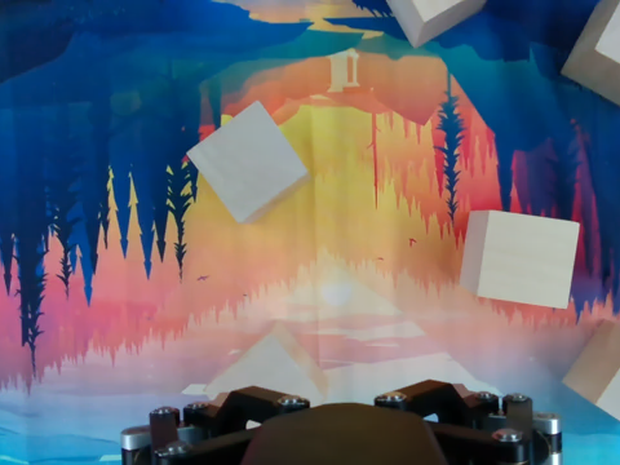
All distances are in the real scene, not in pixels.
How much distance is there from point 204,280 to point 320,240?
94mm

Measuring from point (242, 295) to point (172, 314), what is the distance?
2.17 inches

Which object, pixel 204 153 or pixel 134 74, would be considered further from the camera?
pixel 134 74

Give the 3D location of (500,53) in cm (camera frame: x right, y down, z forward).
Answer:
(14.5, -13.6, 43.9)

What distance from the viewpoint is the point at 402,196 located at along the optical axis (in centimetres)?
44.5

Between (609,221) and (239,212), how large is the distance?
0.917ft

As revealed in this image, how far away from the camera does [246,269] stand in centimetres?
45.1

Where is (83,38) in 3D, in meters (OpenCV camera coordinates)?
(-0.170, -0.146, 0.455)

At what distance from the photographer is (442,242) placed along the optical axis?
44.4cm

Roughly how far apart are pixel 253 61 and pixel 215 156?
0.333 ft

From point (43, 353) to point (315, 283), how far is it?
214 millimetres

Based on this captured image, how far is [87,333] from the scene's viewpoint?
17.99 inches

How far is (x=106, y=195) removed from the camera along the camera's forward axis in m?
0.456

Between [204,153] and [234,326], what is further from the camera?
[234,326]

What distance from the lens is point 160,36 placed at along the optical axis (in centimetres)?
45.2

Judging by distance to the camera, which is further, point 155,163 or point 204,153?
point 155,163

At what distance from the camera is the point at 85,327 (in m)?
0.457

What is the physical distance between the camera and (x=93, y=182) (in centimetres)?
45.6

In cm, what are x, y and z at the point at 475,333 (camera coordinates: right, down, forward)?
(12.8, 7.8, 44.3)

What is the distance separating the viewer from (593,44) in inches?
15.23

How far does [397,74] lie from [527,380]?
256mm
